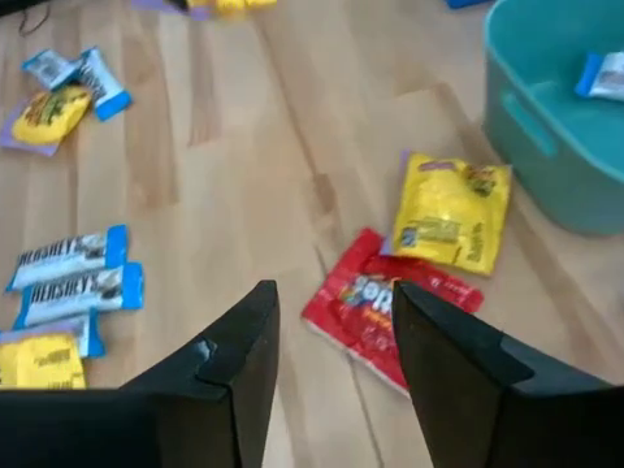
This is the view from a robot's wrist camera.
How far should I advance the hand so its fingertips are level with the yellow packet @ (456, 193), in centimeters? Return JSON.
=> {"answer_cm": 15.5}
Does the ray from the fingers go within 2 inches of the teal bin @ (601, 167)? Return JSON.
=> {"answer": false}
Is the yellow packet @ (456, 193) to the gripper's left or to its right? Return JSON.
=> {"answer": "right"}
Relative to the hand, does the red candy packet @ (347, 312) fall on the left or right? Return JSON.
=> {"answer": "right"}
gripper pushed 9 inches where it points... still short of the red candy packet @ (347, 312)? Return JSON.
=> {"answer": false}
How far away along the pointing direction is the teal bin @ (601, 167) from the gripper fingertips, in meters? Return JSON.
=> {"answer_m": 0.087}
